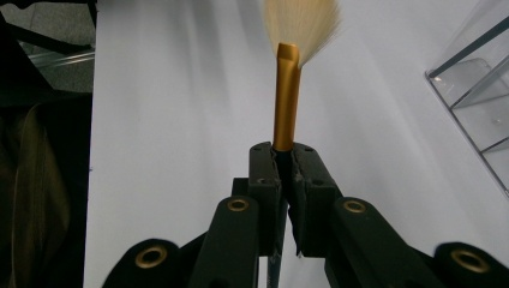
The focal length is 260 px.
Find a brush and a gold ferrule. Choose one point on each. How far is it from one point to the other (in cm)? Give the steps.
Brush: at (303, 21), depth ≈ 8.3 cm
Gold ferrule: at (288, 70), depth ≈ 8.4 cm
Offset in the image plane ≈ 1.6 cm
Depth offset = 8.4 - 8.3 = 0.1 cm
Straight-line distance = √(offset in the image plane² + depth offset²) = √(1.6² + 0.1²) = 1.6 cm
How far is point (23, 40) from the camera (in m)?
1.089
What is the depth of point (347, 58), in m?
0.248
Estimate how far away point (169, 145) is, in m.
0.224
